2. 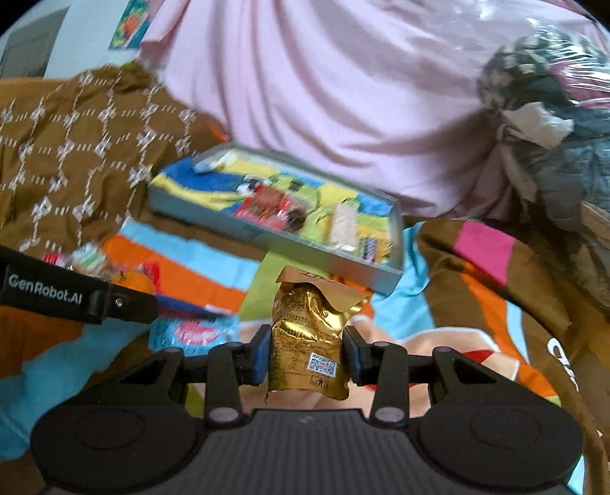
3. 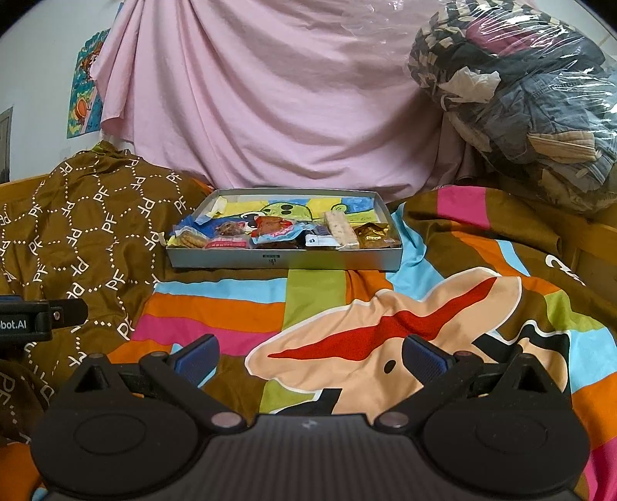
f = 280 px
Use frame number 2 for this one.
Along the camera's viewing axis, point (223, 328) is 26.1 centimeters out.
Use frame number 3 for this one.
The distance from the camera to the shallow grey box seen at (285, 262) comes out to 39.4 centimeters.
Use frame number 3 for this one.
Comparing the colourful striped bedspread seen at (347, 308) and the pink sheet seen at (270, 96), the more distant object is the pink sheet.
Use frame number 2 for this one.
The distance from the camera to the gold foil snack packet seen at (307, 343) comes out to 13.0 centimeters.
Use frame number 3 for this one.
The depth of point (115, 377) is 6.4 centimeters.
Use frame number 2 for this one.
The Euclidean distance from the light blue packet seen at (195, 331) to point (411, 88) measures 59.5 centimeters.
